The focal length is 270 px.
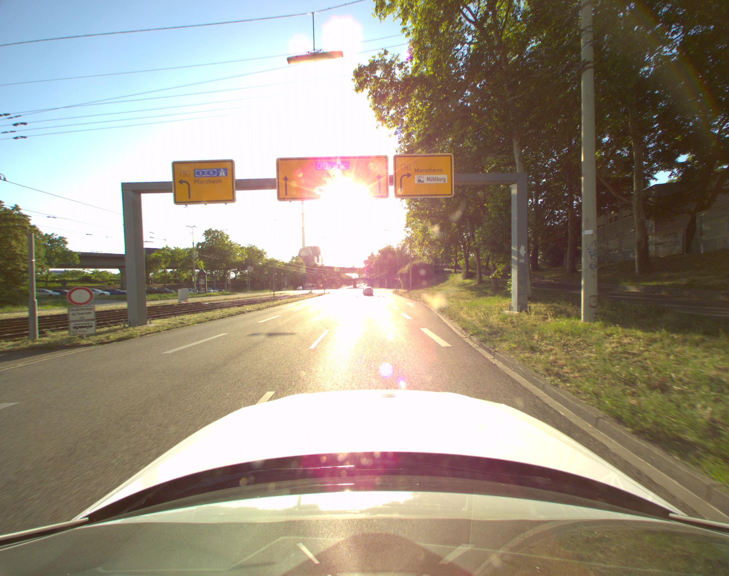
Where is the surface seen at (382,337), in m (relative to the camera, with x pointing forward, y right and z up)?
(8.05, 0.37, -1.49)

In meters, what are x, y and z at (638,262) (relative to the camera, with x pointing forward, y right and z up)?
(17.07, 16.83, 1.50)

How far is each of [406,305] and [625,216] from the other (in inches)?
879

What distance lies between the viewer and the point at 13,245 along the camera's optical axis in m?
28.0

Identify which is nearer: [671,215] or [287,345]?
[287,345]

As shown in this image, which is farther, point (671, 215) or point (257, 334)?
point (671, 215)

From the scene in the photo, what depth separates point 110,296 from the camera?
46.1 metres

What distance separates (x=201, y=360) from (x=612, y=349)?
26.8 feet

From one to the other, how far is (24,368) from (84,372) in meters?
1.88

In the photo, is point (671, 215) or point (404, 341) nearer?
point (404, 341)

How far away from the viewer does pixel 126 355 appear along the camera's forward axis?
6842 mm

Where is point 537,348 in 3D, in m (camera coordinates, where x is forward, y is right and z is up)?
(5.53, 3.41, -1.24)

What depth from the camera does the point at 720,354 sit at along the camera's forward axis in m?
3.92

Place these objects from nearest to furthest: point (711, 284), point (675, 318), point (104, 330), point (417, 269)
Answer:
point (675, 318) → point (104, 330) → point (711, 284) → point (417, 269)

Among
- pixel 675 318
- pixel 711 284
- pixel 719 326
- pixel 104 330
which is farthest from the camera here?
pixel 711 284

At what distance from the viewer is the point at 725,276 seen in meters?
12.0

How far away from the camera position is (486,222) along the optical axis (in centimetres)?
1411

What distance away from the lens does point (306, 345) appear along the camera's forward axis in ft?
23.7

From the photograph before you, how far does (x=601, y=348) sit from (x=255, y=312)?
18.7m

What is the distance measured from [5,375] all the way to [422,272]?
5749 cm

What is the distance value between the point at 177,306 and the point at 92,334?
2045 centimetres

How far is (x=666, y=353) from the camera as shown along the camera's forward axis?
4538 millimetres

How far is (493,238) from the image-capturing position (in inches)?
562
